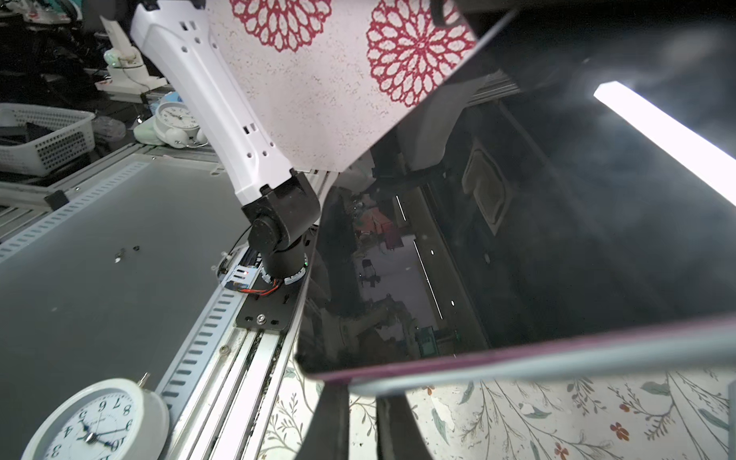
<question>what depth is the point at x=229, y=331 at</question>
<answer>346mm</answer>
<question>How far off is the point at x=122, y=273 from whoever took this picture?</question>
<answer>399mm</answer>
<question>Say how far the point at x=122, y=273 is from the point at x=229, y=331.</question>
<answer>206mm</answer>
